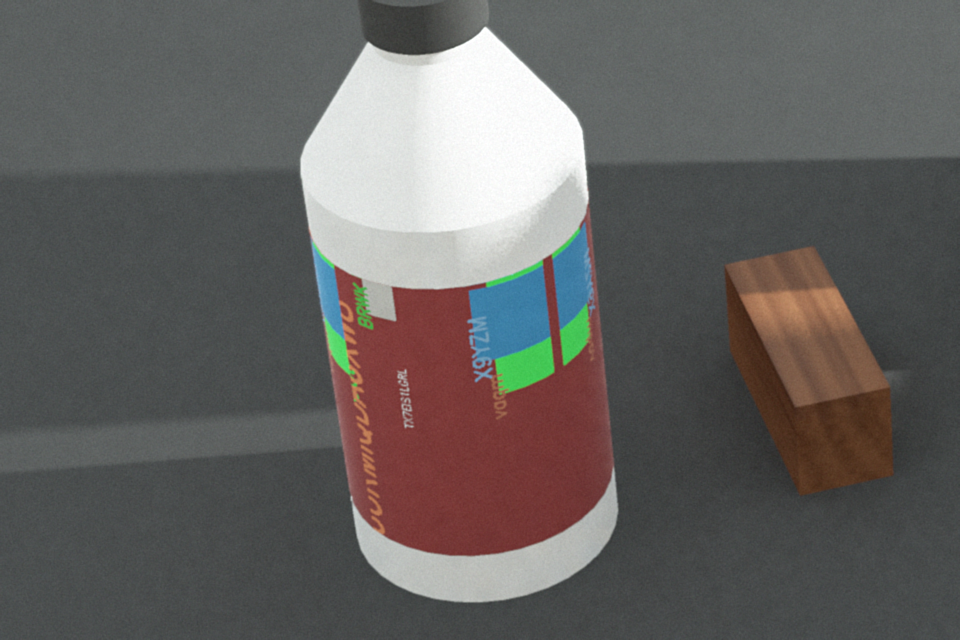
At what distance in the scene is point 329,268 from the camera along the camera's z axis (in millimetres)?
812

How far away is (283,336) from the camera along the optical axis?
953 mm

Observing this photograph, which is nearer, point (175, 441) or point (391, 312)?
point (391, 312)

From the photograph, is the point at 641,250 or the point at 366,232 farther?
the point at 641,250

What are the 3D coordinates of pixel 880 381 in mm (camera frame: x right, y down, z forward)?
(101, 16, 863)

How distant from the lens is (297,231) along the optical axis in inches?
39.16

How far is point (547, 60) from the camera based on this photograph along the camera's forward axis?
1058mm

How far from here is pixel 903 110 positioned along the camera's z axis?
1.015 meters

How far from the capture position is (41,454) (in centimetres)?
92.0

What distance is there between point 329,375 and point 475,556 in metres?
0.109

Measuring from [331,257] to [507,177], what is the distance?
4.9cm

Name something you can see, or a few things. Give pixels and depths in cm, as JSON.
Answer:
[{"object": "bottle", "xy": [460, 309], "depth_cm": 80.0}]

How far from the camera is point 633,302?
0.950 meters

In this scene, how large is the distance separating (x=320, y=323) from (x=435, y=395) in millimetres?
146

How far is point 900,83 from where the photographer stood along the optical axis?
1.027 m

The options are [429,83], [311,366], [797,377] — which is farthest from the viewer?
[311,366]

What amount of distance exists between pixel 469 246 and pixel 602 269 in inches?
6.99

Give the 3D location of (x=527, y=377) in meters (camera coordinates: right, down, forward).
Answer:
(0.011, 0.014, 0.817)
